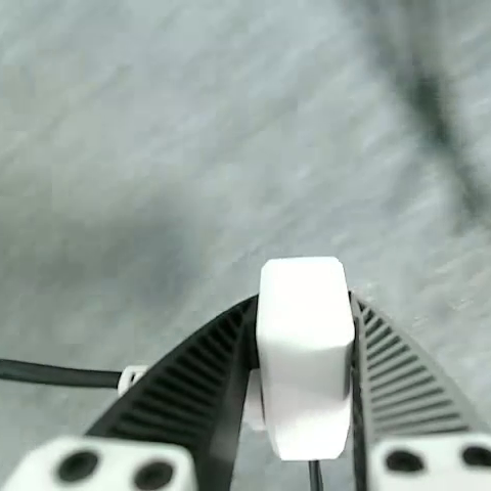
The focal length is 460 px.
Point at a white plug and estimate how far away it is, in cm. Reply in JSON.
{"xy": [300, 358], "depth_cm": 11.4}
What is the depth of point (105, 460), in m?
0.072
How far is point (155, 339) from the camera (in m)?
0.218
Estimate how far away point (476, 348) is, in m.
0.211
